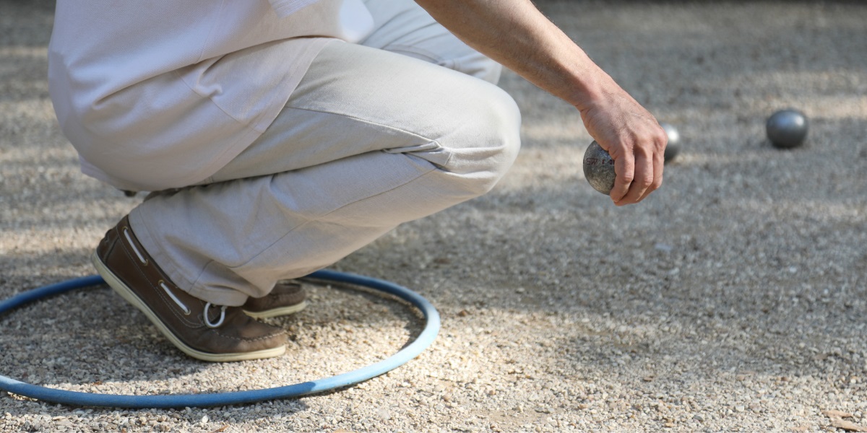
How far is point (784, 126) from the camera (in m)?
3.205
